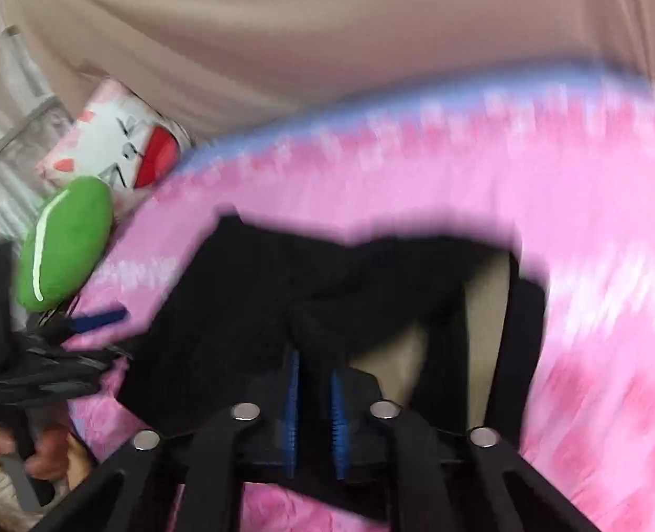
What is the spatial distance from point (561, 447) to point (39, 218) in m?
0.95

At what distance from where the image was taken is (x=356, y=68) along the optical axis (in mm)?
469

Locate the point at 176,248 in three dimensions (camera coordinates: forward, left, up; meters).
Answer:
(0.408, 0.205, 0.024)

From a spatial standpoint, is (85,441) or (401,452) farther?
(85,441)

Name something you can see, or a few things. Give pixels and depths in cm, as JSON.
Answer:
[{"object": "green plush toy", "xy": [65, 246], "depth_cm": 53.6}, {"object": "white cartoon cushion", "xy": [123, 147], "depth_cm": 70.7}]

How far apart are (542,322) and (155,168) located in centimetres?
92.5

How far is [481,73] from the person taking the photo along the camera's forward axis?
1.356ft

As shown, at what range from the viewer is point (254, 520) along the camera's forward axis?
0.16m

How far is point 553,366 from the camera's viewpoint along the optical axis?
0.498ft

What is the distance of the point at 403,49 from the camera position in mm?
406

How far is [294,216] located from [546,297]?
280 millimetres

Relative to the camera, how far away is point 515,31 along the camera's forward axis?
12.36 inches

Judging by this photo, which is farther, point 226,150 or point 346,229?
point 226,150

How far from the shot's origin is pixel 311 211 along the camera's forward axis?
368 mm

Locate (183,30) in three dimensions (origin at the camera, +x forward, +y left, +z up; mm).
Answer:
(448, 268, 449)

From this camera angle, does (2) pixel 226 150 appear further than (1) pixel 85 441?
Yes

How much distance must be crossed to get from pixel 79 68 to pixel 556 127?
1103 mm

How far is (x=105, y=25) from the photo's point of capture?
0.45 meters
